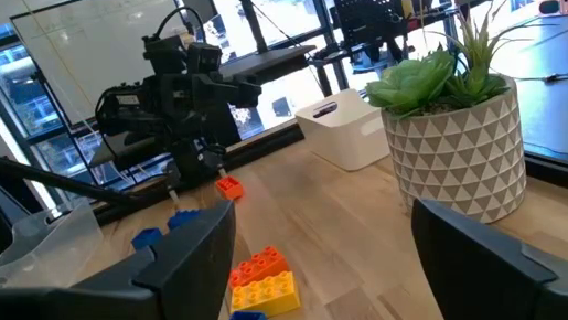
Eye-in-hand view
The camera sees pixel (22,35) at a depth of 254.9 cm.
Comparing pixel (533,33) and pixel (548,249), the more distant object is pixel (533,33).
Of pixel (36,223) and pixel (115,74), the one in front from the camera's view is pixel (36,223).
Between pixel (174,72) and pixel (491,267), the one lying at greater depth is pixel (174,72).
